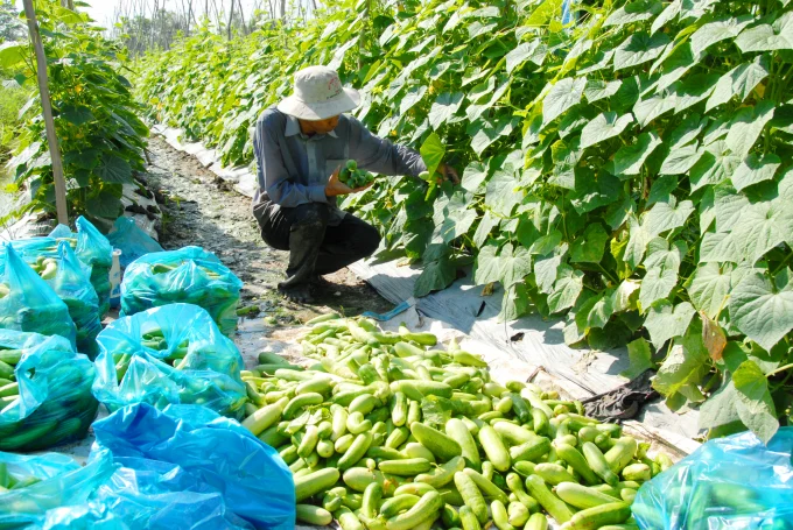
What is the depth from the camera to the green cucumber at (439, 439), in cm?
285.7
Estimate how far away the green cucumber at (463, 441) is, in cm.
289.1
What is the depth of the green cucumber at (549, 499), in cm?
264.5
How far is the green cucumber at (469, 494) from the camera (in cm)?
264.6
